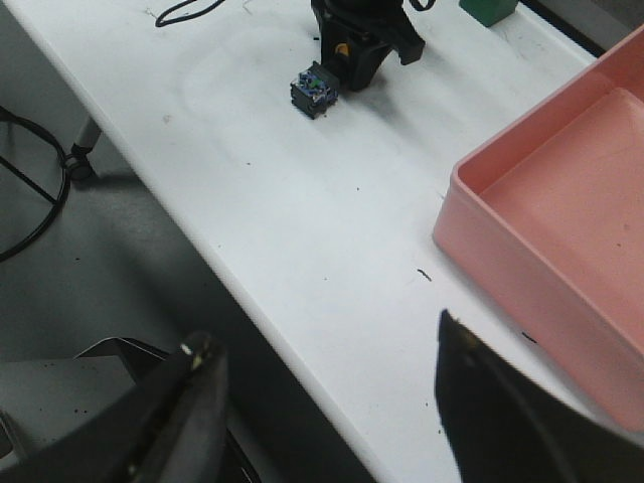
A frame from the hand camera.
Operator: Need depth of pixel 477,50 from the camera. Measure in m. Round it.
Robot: It's roughly 0.56 m from the lens.
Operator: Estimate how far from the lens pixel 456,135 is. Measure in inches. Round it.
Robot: That's 20 in.
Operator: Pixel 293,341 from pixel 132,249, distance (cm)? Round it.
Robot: About 89 cm apart.
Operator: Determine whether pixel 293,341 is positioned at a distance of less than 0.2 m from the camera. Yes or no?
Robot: No
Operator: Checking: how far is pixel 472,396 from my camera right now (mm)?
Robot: About 91 mm from the camera.
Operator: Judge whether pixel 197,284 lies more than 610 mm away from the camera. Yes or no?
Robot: Yes
